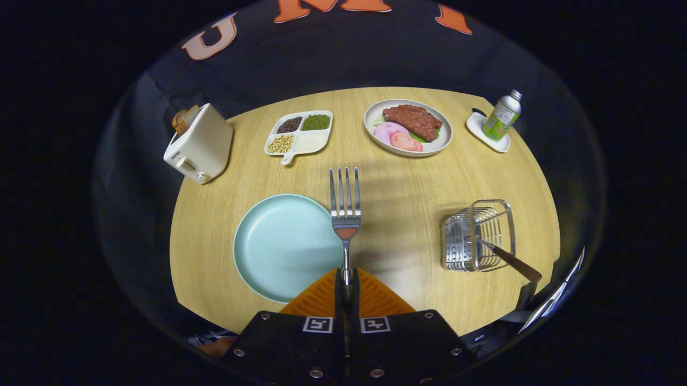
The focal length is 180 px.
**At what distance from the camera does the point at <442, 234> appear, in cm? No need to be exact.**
Around 25cm.

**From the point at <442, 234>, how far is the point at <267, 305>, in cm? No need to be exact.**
roughly 35cm

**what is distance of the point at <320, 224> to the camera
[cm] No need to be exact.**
29cm or so.

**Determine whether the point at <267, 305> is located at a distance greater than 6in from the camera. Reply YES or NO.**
YES

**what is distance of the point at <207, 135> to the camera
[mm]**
That's 308mm.

